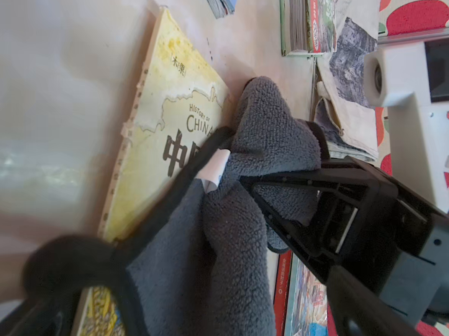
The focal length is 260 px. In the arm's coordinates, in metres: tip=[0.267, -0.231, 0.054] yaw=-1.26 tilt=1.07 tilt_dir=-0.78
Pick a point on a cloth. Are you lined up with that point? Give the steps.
Cloth: at (237, 224)
Where the gripper would land if lowered straight down: (141, 253)
Offset right in the image: about 0.046 m
Offset up in the image: about 0.001 m
Image right, in the arm's axes = (cos(yaw), sin(yaw)) = (cos(-1.26), sin(-1.26)) = (0.306, -0.952)
Image up, in the arm's axes = (-sin(yaw), cos(yaw)) = (0.952, 0.306)
Move = offset right * image right + offset up * image up = 0.046 * (0.306, -0.952) + 0.001 * (0.952, 0.306) = (0.015, -0.043) m
New position = tip + move = (0.267, -0.231) + (0.015, -0.043) = (0.282, -0.274) m
Distance to move = sqrt(0.015^2 + (-0.043)^2) = 0.046 m
Lined up (within 0.02 m)? 0.046 >= 0.02, so no
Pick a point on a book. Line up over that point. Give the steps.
Book: at (178, 114)
Where the gripper would land if lowered straight down: (141, 253)
Offset right in the image: about 0.032 m
Offset up in the image: about 0.058 m
Image right, in the arm's axes = (cos(yaw), sin(yaw)) = (cos(-1.26), sin(-1.26)) = (0.306, -0.952)
Image up, in the arm's axes = (-sin(yaw), cos(yaw)) = (0.952, 0.306)
Move = offset right * image right + offset up * image up = 0.032 * (0.306, -0.952) + 0.058 * (0.952, 0.306) = (0.065, -0.013) m
New position = tip + move = (0.267, -0.231) + (0.065, -0.013) = (0.332, -0.244) m
Distance to move = sqrt(0.065^2 + (-0.013)^2) = 0.066 m
Lined up before the move (within 0.02 m)? 0.066 >= 0.02, so no
